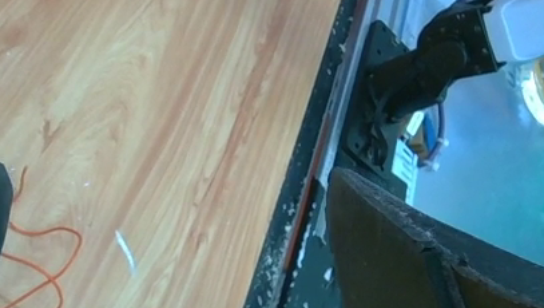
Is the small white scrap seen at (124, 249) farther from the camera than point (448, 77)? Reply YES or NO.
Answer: NO
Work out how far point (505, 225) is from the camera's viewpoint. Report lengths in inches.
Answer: I'd estimate 31.1 inches.
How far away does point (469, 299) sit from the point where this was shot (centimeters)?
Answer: Roughly 8.7 centimeters.
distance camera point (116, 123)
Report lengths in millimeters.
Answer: That's 426 millimeters.
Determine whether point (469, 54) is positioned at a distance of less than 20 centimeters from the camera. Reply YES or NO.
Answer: NO
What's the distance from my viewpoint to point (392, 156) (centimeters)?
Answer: Approximately 65.4 centimeters.
